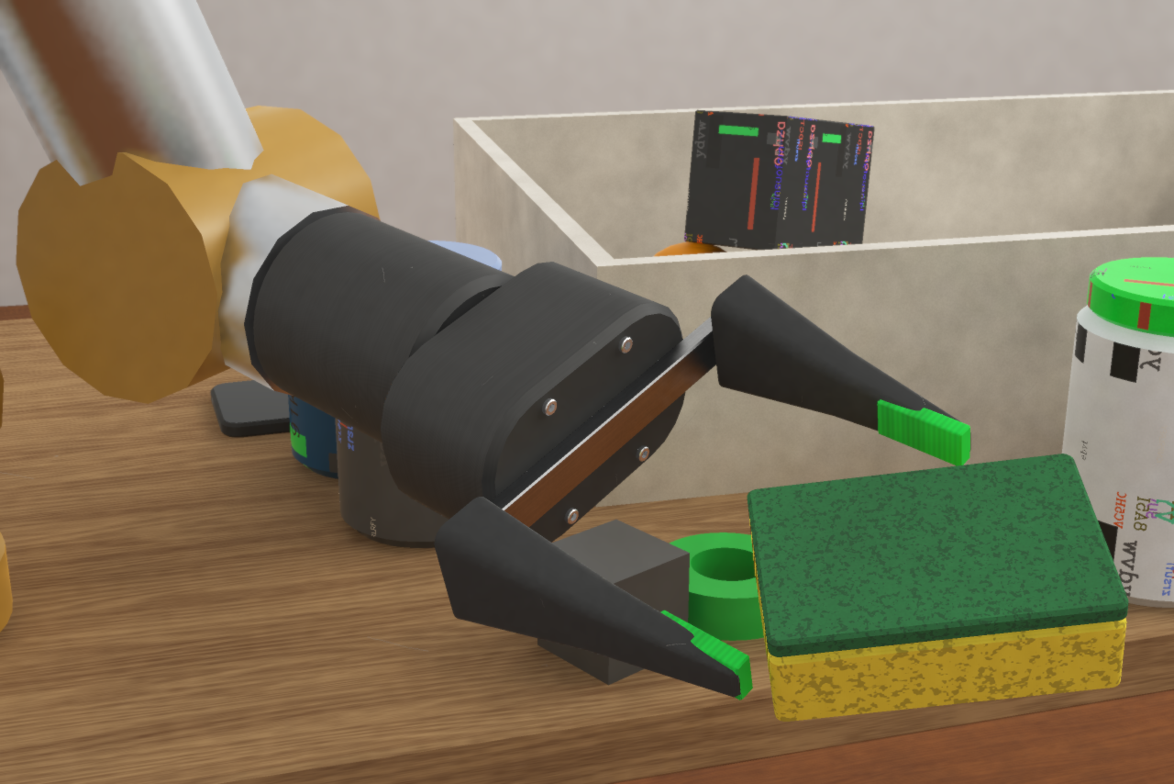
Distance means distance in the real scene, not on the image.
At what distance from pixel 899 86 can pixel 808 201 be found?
309.0 centimetres

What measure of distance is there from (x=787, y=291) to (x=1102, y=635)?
1.270ft

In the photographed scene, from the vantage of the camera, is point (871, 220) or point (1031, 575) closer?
point (1031, 575)

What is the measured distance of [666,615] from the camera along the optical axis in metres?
0.412

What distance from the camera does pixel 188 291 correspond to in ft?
1.778

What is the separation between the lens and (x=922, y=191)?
3.898ft

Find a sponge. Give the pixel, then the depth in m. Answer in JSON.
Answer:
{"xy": [935, 588], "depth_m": 0.393}

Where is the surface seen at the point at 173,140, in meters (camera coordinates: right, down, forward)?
(-0.140, -0.086, 0.541)

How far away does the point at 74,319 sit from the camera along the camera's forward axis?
1.873ft

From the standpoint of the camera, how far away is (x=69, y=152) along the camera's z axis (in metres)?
0.542

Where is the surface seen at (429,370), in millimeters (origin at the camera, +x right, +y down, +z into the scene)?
(-47, -6, 472)

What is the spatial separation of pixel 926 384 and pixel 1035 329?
0.062 m

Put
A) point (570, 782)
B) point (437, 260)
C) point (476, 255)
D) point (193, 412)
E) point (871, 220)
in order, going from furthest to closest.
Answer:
1. point (871, 220)
2. point (193, 412)
3. point (476, 255)
4. point (570, 782)
5. point (437, 260)

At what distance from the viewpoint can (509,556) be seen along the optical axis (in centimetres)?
42.6

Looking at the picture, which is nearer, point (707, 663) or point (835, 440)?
point (707, 663)

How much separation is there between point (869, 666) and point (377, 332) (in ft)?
0.623

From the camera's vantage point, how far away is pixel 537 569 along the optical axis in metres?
0.423

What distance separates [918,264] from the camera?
0.770 metres
